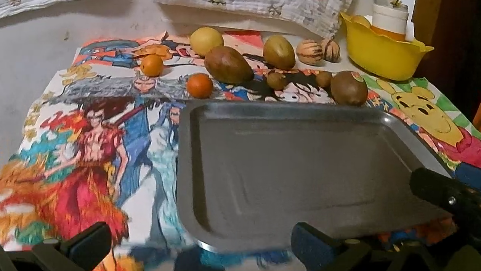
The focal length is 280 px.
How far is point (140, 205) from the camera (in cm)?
22.5
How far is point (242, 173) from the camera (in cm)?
25.6
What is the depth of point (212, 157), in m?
0.27
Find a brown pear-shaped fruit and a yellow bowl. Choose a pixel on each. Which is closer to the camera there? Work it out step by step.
Brown pear-shaped fruit: at (225, 62), depth ≈ 37.8 cm
Yellow bowl: at (385, 57), depth ≈ 44.6 cm
Depths: 37.8 < 44.6
Answer: brown pear-shaped fruit
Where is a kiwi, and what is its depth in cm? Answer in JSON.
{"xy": [347, 90], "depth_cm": 35.6}
